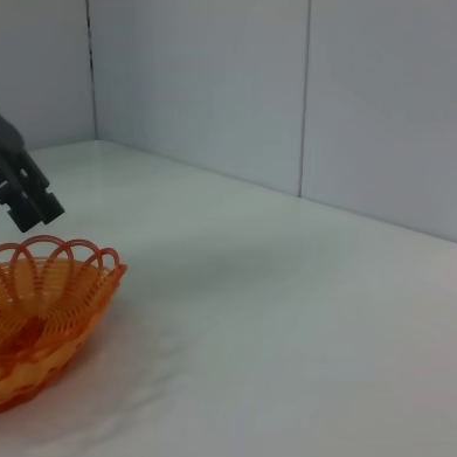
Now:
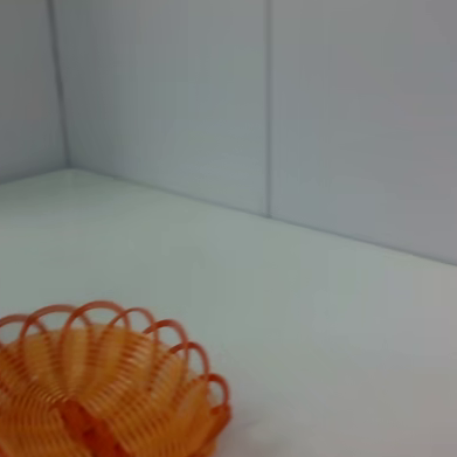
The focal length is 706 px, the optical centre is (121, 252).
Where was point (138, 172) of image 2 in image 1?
[167, 146]
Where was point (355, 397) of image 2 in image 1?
[384, 372]
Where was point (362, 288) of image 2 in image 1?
[392, 269]
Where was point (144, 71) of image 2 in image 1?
[180, 44]
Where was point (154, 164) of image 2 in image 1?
[185, 139]
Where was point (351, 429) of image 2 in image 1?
[378, 401]
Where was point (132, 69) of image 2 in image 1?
[168, 42]
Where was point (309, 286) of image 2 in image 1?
[338, 265]
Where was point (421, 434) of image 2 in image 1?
[449, 410]
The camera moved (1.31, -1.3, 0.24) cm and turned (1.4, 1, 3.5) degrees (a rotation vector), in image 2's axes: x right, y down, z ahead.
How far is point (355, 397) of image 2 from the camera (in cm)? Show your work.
In image 1: (384, 372)
Lens distortion: small
Without the rotation = (384, 372) rotated by (-1.4, -1, -3.5) degrees = (378, 373)
Shift in y = 373 - 397 = -24 px
Pixels from centre = 373 - 252 = 121 px
Depth = (focal length * move down - pixels from centre * move ahead) / shift = (706 * (-1.3) - 121 * 0.24) / (-24) = (-917.8 - 29.04) / (-24) = -946.84 / (-24) = 39.5 cm
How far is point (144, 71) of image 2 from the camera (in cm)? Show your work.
In image 1: (180, 44)
Lens distortion: small
Without the rotation = (180, 44) rotated by (-1.4, -1, -3.5) degrees = (155, 60)
Shift in x = 155 - 144 = 11 px
Pixels from centre = 155 - 121 = 34 px
Depth = (focal length * move right - pixels from centre * move ahead) / shift = (706 * 1.31 - 34 * 0.24) / 11 = (924.86 - 8.16) / 11 = 916.7 / 11 = 83.3 cm
